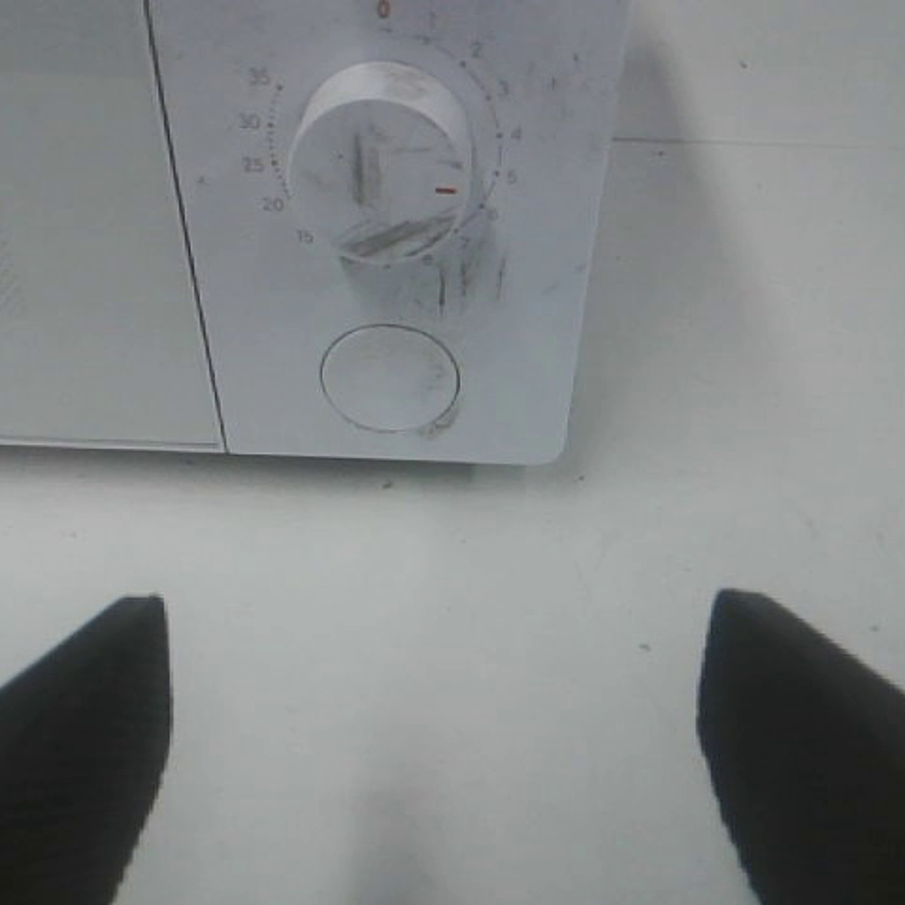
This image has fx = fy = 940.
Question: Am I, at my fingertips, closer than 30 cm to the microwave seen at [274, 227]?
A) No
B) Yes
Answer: B

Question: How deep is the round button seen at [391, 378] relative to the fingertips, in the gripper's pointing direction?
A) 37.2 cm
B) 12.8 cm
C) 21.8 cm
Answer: B

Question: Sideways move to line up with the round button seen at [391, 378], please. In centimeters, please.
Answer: left 0.8 cm

